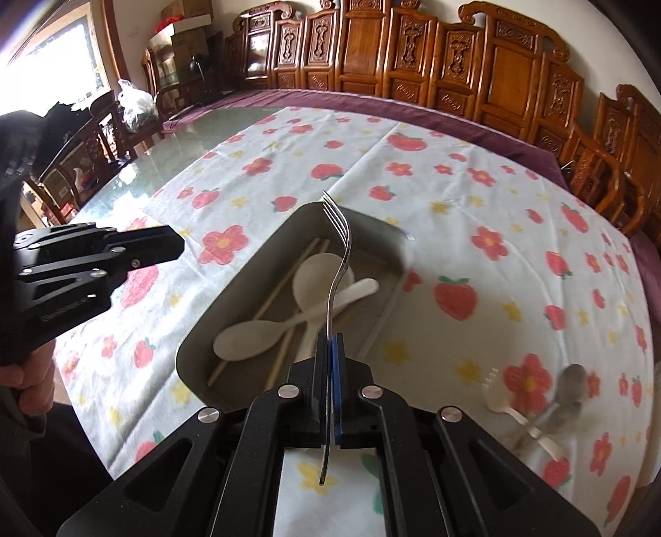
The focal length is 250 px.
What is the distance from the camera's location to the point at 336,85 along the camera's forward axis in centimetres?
103.9

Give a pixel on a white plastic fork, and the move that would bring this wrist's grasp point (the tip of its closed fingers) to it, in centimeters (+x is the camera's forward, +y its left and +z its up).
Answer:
(498, 403), offset (4.4, -15.2, -7.7)

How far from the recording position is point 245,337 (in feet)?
0.692

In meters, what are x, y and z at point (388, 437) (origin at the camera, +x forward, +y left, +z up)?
(0.059, -0.017, -0.044)

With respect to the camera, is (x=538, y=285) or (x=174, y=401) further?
(x=538, y=285)

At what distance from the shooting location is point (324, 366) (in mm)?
96

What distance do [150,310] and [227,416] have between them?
0.256m

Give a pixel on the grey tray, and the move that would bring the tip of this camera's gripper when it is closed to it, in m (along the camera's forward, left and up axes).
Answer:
(193, 350), offset (0.051, 0.111, -0.022)

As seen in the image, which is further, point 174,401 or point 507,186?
point 507,186

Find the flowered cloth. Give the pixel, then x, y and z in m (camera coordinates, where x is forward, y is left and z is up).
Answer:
[453, 198], at (0.328, -0.182, 0.117)

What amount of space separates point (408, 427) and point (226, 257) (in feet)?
0.905

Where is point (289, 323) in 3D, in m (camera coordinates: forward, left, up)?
(0.231, 0.036, -0.041)

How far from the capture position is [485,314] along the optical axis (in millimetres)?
225

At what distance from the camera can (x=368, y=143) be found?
0.433 meters

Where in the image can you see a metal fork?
(330, 303)

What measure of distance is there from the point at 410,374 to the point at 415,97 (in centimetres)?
119.4

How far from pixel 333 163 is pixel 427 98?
2.951ft

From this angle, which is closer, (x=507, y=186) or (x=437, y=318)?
(x=437, y=318)

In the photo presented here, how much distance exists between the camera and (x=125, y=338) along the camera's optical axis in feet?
0.746

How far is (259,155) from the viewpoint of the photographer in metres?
0.431

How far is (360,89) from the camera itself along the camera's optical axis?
996mm
